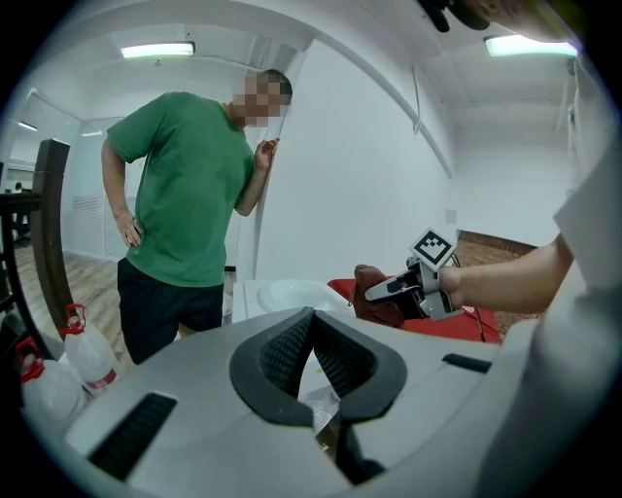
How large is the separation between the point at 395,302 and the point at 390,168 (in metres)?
0.921

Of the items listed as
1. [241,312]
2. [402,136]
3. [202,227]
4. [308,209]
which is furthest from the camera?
[402,136]

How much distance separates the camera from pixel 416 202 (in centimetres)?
108.5

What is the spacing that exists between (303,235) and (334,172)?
336 millimetres

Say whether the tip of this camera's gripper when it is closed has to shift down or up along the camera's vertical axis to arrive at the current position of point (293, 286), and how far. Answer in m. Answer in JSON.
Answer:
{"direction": "down", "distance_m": 0.051}

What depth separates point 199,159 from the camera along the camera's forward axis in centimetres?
34.3

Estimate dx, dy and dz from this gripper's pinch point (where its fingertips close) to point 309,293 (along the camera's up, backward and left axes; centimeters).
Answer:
(-6.3, -24.8, 1.2)

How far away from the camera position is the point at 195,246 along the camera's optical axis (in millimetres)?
406

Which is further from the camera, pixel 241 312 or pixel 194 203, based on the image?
pixel 194 203

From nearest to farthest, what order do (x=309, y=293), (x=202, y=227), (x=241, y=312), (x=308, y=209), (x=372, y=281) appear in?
1. (x=241, y=312)
2. (x=372, y=281)
3. (x=309, y=293)
4. (x=202, y=227)
5. (x=308, y=209)

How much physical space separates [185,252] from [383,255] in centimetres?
108.2

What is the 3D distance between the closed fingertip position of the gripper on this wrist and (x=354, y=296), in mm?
231

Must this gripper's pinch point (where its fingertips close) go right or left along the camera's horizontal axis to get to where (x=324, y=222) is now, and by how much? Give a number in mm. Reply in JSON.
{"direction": "right", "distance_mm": 53}

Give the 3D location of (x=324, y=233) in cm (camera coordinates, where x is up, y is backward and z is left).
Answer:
(6.2, -69.2, -6.2)

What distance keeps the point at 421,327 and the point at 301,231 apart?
619 millimetres

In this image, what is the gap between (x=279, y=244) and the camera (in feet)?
1.962

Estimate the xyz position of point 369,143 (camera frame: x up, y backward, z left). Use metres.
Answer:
(0.600, -0.715, -0.339)

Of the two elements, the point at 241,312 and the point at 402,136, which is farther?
the point at 402,136

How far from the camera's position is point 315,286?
15.55 inches

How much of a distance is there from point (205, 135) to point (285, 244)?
0.488m

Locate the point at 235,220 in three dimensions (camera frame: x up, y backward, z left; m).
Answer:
(0.409, -2.093, 1.156)

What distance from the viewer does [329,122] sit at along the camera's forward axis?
1.888 feet

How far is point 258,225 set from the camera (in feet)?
1.988

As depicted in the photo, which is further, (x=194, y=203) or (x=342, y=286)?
(x=342, y=286)

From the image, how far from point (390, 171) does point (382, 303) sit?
3.007 feet

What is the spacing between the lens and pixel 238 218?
2.106 m

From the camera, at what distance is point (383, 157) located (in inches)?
30.96
